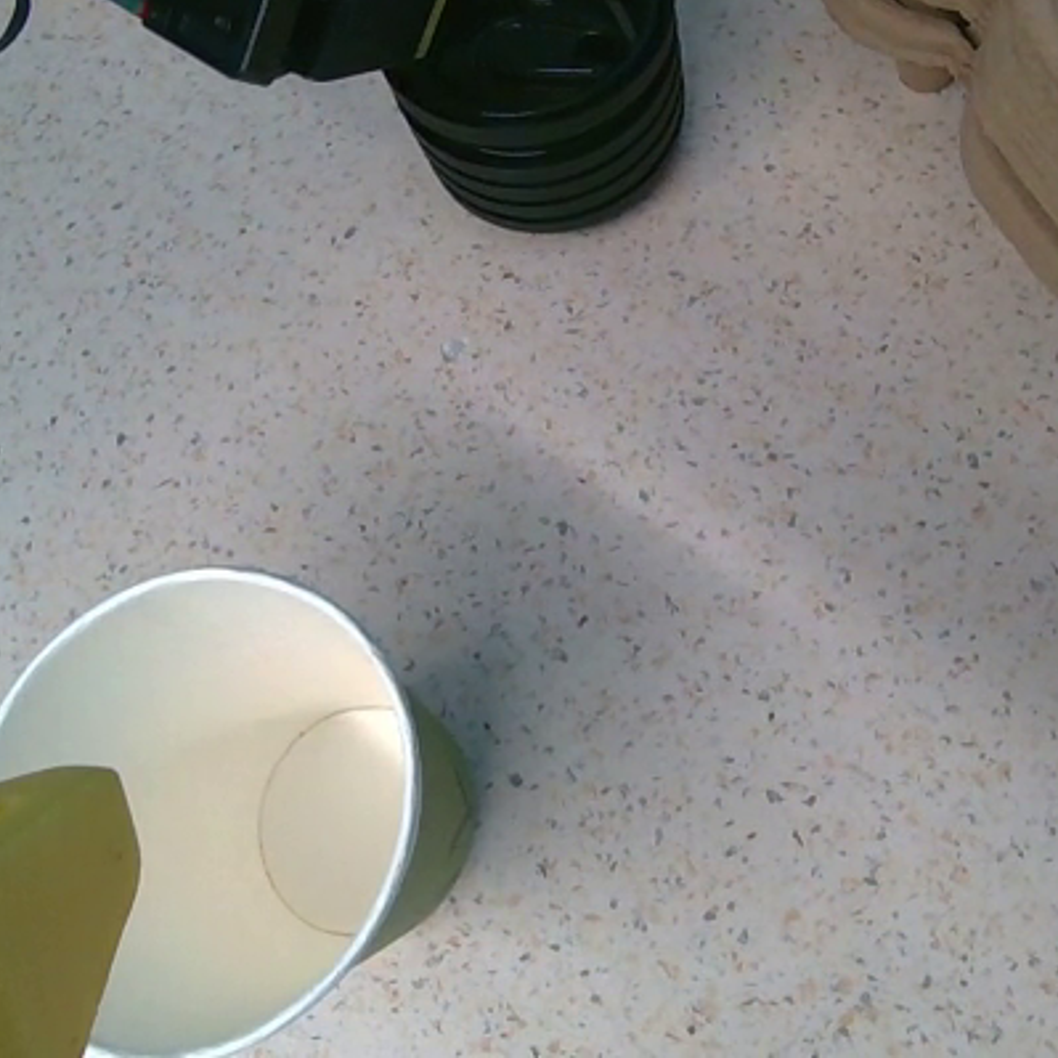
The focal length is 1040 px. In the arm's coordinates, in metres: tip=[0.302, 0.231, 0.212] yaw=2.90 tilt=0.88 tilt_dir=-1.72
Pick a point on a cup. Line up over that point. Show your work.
Cup: pixel (298, 794)
Spot straight below the gripper: (692, 869)
Gap right in the image ≈ -0.111 m
Gap up in the image ≈ 0.020 m
Image right, in the arm's axes = (cos(yaw), sin(yaw)) = (cos(2.90), sin(2.90)) = (-0.971, 0.239)
Image up, in the arm's axes = (-sin(yaw), cos(yaw)) = (-0.239, -0.971)
Move = gap right · image right + gap up · image up = -0.111 · (-0.971, 0.239) + 0.020 · (-0.239, -0.971) = (0.103, -0.046) m
Target = tip + move = (0.302, 0.231) + (0.103, -0.046) = (0.405, 0.185) m
Length of the move = √(0.103² + (-0.046)²) = 0.113 m
Lined up to begin with (within 0.02 m)? 0.113 ≥ 0.02, so no
